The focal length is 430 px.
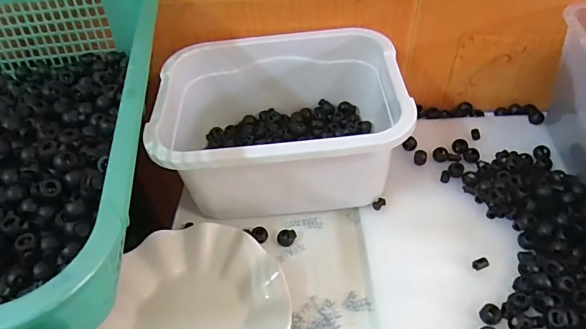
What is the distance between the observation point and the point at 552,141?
1.710 feet

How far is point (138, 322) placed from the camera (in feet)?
1.310

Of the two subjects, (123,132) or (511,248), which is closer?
(123,132)

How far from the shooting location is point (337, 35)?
48.3 cm

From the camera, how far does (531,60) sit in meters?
0.532

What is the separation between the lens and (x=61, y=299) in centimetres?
20.7

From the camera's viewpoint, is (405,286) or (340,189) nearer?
(405,286)

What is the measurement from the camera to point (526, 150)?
0.509 m

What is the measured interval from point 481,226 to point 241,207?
25.3 centimetres

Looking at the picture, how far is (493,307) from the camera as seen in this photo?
378mm

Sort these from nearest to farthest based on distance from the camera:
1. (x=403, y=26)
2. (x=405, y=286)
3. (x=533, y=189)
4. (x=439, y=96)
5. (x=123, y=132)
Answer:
(x=123, y=132)
(x=405, y=286)
(x=533, y=189)
(x=403, y=26)
(x=439, y=96)

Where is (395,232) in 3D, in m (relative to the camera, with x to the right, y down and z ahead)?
(0.106, 0.071, 0.445)

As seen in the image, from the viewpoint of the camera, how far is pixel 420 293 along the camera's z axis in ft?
1.313

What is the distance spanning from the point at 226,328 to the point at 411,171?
0.860 feet

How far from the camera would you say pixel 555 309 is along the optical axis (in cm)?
36.3

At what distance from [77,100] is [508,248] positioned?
0.441 meters

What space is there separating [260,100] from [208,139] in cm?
8.4

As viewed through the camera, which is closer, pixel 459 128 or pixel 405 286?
pixel 405 286

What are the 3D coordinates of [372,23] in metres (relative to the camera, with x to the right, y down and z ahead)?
(0.092, -0.162, 0.494)

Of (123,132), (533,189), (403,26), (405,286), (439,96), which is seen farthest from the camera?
(439,96)

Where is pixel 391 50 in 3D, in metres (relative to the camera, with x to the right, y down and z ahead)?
(0.106, -0.122, 0.461)

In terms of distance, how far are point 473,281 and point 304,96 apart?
0.289 meters

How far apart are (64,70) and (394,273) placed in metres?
0.407
